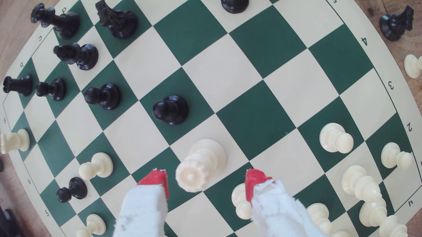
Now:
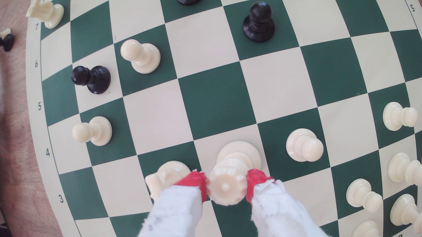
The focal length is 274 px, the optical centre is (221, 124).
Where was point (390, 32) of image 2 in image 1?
[310, 49]
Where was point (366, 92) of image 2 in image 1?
[294, 128]
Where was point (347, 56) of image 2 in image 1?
[265, 102]
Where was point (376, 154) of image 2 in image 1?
[323, 178]
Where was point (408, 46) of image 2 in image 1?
[336, 52]
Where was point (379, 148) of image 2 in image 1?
[325, 172]
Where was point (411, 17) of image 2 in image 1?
[334, 14]
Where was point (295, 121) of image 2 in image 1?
[233, 179]
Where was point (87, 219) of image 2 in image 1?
out of view
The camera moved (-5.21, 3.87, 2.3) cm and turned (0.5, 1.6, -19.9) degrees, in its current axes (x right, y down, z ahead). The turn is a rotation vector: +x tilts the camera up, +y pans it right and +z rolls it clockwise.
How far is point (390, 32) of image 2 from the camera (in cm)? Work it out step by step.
Same point in image 1: (310, 49)
Lens distortion: too large to triangulate
Estimated depth ≈ 14.3 cm
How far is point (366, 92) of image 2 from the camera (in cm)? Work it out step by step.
Same point in image 1: (294, 128)
Lens distortion: too large to triangulate
Estimated depth ≈ 14.6 cm
